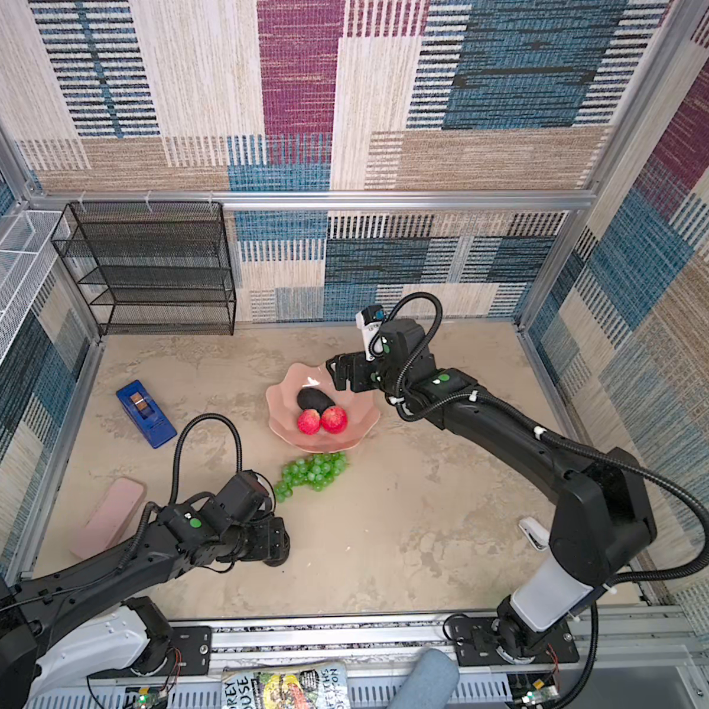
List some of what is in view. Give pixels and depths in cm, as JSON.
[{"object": "grey padded cylinder", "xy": [432, 679], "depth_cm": 69.6}]
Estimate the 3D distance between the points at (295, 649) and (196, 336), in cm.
76.9
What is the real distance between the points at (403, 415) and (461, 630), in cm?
41.4
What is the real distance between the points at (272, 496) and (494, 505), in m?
0.505
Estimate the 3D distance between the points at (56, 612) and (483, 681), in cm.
66.3
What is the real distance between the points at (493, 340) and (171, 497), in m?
0.933
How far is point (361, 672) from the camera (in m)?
0.734
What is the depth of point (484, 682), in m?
0.723
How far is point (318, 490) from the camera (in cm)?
90.0
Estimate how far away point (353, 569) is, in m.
0.837
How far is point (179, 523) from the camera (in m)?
0.591
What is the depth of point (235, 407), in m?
1.064
